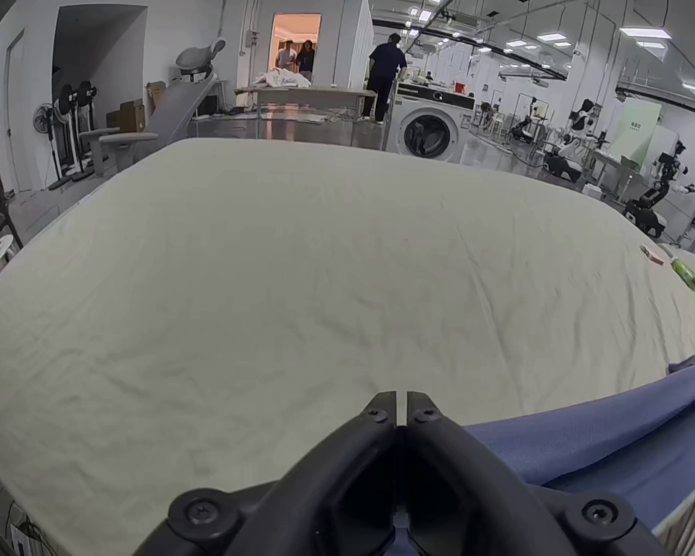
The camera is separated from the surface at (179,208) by 52 cm.
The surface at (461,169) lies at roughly 92 cm from the camera.
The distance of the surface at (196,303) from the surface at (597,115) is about 817 cm.
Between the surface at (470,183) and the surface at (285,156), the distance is 58 cm.
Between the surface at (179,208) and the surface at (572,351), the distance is 73 cm.
